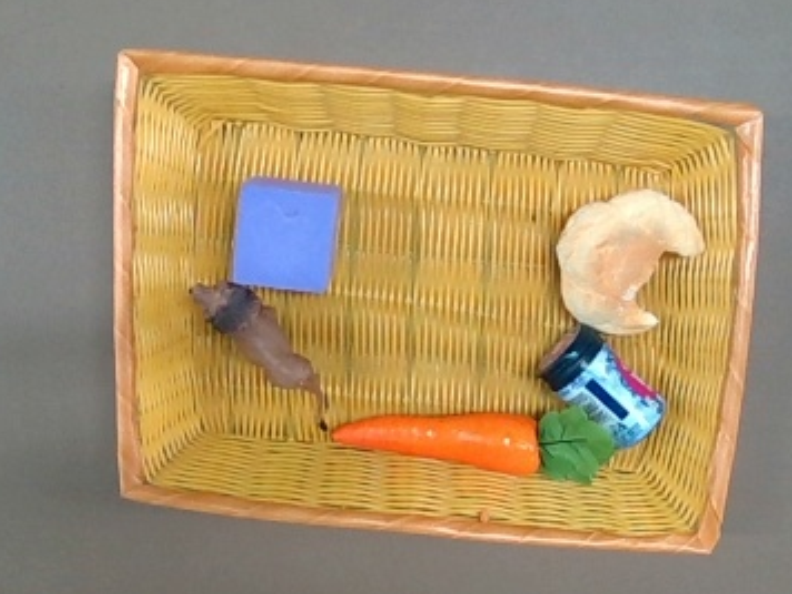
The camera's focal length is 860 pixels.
### The yellow tray width?
(a) 39.0 cm (b) 20.5 cm (c) 74.2 cm (d) 141.3 cm
(a) 39.0 cm

### Teleop here, how wide is the cube so I can set the jaws?
(a) 5.9 cm (b) 12.7 cm (c) 8.6 cm (d) 4.0 cm
(a) 5.9 cm

### What distance separates the carrot located at (488,441) from the camera?
(a) 57.8 cm (b) 95.3 cm
(a) 57.8 cm

### From the yellow tray located at (463,174), how far is the pale croissant toy located at (610,248)?
(a) 1.1 cm (b) 5.2 cm (c) 11.1 cm (d) 2.4 cm
(c) 11.1 cm

